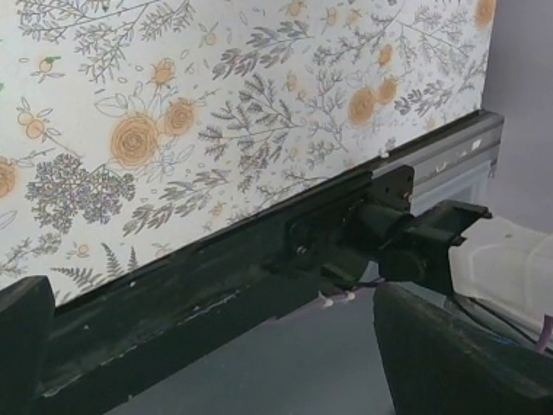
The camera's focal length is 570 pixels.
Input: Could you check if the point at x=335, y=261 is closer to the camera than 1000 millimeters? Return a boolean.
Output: True
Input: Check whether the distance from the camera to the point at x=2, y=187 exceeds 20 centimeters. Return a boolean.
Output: True
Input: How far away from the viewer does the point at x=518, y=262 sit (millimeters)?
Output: Maybe 478 millimeters.
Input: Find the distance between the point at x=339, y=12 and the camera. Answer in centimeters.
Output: Roughly 52.4 centimeters from the viewpoint.
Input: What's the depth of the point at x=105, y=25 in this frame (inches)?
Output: 14.8 inches or so.
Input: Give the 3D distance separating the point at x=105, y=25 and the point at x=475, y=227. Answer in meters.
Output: ~0.356 meters
